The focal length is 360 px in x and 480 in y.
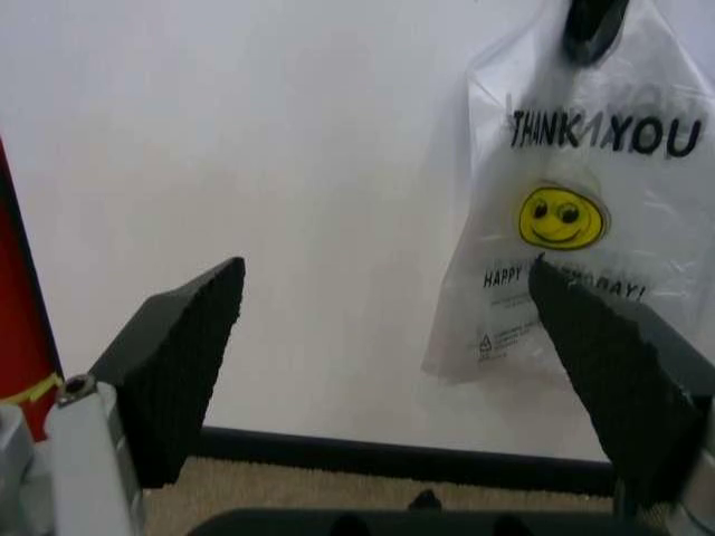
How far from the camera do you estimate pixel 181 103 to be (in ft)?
1.580

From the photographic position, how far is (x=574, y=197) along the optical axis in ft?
1.468

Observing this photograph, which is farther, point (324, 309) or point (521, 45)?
point (324, 309)

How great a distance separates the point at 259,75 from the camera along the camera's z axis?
1.528 feet

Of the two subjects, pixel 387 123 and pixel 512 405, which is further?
pixel 512 405

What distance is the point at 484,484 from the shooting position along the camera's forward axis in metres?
0.608

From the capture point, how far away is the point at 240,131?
0.487 meters

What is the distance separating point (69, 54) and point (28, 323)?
35.0 cm

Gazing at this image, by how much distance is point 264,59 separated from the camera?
0.460 m

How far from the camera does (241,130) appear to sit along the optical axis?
19.13 inches

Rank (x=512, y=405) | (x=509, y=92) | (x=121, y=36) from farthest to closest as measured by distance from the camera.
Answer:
(x=512, y=405)
(x=121, y=36)
(x=509, y=92)

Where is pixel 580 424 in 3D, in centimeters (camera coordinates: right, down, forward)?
(35.3, 18.4, 57.3)

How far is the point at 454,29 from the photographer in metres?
0.435

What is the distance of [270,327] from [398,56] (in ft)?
1.130

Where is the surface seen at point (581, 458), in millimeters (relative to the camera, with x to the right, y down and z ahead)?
(367, 231, 593)

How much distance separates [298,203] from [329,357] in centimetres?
18.8

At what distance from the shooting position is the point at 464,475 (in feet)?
1.995

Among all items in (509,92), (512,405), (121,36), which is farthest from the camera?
(512,405)

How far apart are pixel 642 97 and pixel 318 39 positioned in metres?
0.373

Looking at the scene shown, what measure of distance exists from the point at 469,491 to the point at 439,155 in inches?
16.39

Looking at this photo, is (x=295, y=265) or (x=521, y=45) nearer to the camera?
(x=521, y=45)

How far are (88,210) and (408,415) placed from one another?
54.5 cm

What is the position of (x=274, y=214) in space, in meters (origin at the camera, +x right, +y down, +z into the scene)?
(-0.118, -0.059, 0.516)
